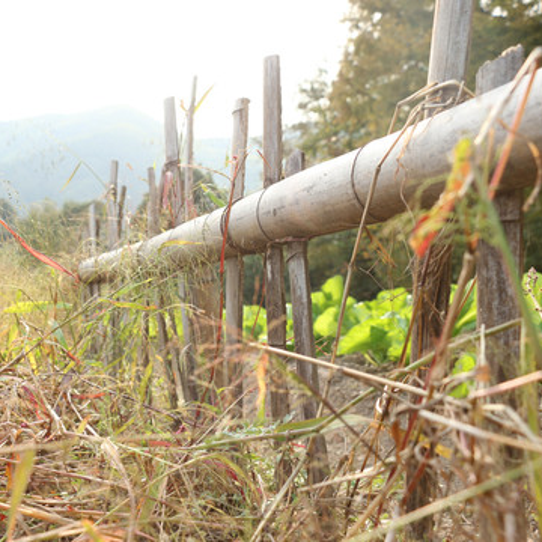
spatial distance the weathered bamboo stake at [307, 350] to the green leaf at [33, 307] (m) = 0.69
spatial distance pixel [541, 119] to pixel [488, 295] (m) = 0.27
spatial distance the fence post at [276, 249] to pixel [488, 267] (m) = 0.57
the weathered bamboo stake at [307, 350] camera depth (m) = 1.57
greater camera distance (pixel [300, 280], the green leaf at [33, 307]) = green leaf at [33, 307]
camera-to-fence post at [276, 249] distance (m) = 1.64
